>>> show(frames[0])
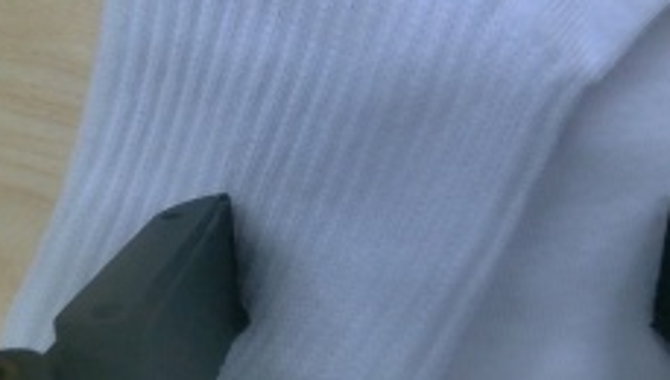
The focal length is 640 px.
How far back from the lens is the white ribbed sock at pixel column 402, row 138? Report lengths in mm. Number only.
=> 88
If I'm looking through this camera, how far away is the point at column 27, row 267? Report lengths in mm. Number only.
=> 112
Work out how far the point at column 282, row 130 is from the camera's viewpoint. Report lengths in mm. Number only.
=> 90
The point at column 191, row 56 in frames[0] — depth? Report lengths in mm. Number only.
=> 90
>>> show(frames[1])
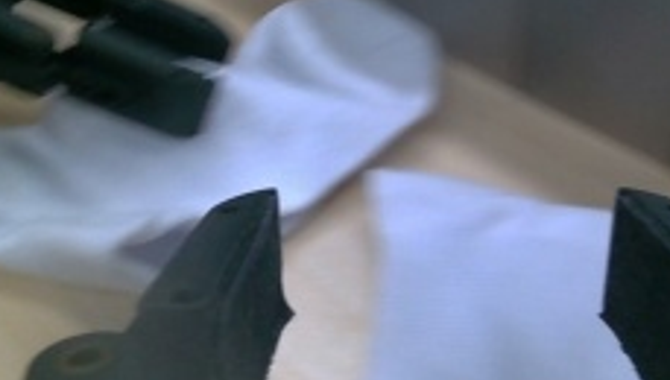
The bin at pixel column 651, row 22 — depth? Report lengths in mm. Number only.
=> 158
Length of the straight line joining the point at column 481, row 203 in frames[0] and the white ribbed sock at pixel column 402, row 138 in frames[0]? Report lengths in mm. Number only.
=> 14
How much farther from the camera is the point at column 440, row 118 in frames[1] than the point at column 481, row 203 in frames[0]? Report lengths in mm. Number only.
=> 132
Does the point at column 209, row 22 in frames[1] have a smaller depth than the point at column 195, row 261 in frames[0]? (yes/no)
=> No
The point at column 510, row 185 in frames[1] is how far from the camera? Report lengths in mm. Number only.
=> 193
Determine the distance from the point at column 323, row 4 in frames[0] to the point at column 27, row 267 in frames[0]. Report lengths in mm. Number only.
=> 68
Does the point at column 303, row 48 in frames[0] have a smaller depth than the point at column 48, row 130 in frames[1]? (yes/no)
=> Yes
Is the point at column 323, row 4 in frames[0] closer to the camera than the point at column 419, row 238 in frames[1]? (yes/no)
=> Yes
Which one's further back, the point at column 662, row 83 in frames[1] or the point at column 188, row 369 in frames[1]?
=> point at column 662, row 83 in frames[1]
